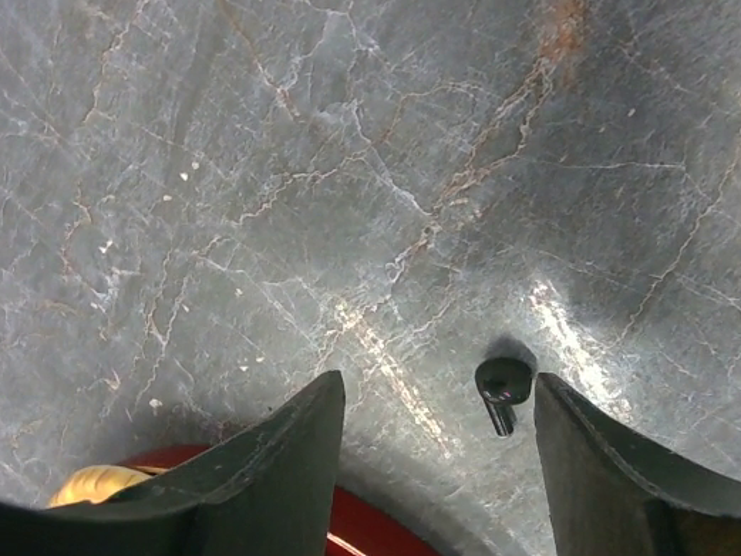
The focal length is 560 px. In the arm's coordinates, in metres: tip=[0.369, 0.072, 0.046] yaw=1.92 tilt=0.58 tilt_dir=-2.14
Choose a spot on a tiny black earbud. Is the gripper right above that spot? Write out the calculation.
Tiny black earbud: at (501, 378)
Spot straight below the gripper: (479, 329)
Offset right in the picture ≈ 0.011 m
Offset up in the picture ≈ -0.011 m
Picture right, in the arm's axes = (cos(yaw), sin(yaw)) = (cos(1.92), sin(1.92)) = (-0.342, 0.940)
Picture up, in the arm's axes = (-sin(yaw), cos(yaw)) = (-0.940, -0.342)
Move = offset right × picture right + offset up × picture up = 0.011 × (-0.342, 0.940) + (-0.011) × (-0.940, -0.342) = (0.007, 0.014) m
Goal = tip + move = (0.369, 0.072) + (0.007, 0.014) = (0.376, 0.086) m
Distance to move = √(0.007² + 0.014²) = 0.016 m
Lined up (within 0.02 m)? 0.016 < 0.02, so yes
